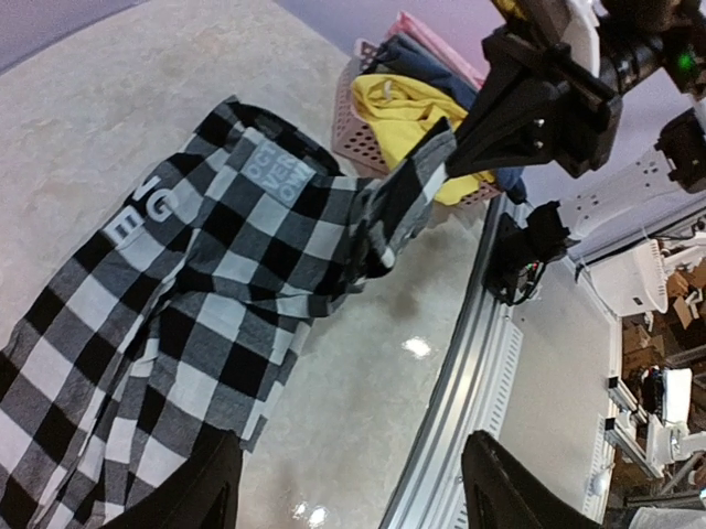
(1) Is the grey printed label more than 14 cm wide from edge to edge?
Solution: no
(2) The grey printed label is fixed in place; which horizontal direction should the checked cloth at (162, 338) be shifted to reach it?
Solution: right
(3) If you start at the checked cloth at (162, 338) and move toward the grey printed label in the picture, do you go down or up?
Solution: up
